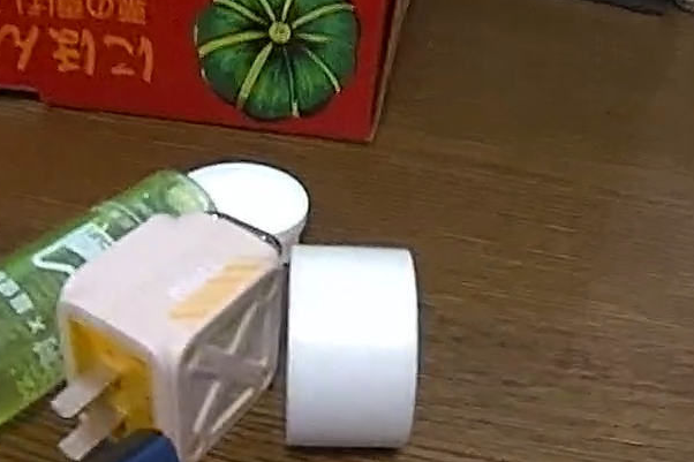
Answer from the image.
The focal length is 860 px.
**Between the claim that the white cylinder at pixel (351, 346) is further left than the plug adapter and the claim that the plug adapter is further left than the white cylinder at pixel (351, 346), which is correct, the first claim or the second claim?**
The second claim.

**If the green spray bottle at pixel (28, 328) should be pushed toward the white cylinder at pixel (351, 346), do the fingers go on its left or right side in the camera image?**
Left.

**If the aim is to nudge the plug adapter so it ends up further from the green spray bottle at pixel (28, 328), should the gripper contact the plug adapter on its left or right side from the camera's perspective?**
Left.

